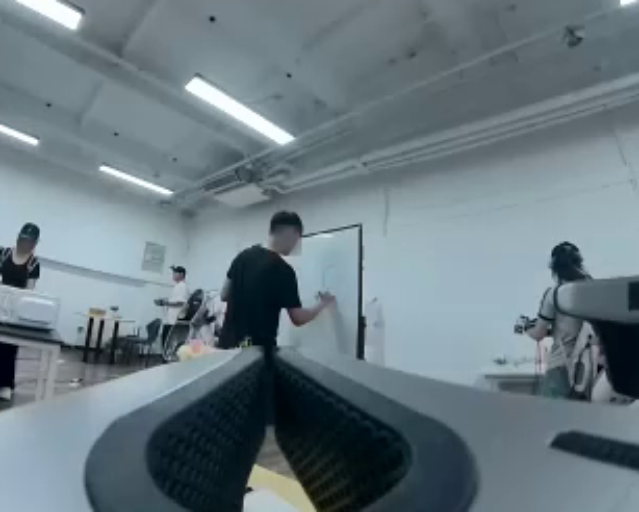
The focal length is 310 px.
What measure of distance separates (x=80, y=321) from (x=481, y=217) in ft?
21.536

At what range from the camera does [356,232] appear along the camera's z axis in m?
2.095

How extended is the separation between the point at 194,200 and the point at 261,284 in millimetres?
5120

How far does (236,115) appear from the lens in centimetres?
271.2

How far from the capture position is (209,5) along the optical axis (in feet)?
7.537

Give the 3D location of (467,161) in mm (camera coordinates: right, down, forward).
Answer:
(1735, -1038, 3434)

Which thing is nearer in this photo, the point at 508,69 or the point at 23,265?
the point at 23,265

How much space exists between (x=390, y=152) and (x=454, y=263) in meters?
1.380

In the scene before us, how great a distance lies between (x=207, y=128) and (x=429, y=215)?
3057mm

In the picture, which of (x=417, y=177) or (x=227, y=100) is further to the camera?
(x=417, y=177)

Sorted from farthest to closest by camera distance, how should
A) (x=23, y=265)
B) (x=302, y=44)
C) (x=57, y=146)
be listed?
1. (x=57, y=146)
2. (x=302, y=44)
3. (x=23, y=265)

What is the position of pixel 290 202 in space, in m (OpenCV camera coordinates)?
(-0.454, -0.840, 4.927)

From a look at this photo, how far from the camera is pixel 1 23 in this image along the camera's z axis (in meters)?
1.676

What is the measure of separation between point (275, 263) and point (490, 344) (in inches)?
97.76

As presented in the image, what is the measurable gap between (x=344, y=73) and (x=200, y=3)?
1.834 m

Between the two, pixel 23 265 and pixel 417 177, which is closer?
pixel 23 265

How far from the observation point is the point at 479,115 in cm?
351.3

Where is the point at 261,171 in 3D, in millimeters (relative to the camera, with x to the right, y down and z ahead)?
(-872, -1275, 4577)

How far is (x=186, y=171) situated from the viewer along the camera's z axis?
535.0cm

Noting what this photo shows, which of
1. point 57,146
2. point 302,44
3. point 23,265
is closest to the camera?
point 23,265

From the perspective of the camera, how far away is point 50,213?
4342 mm

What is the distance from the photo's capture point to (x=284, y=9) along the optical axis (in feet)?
8.070

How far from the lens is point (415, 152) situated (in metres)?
3.268
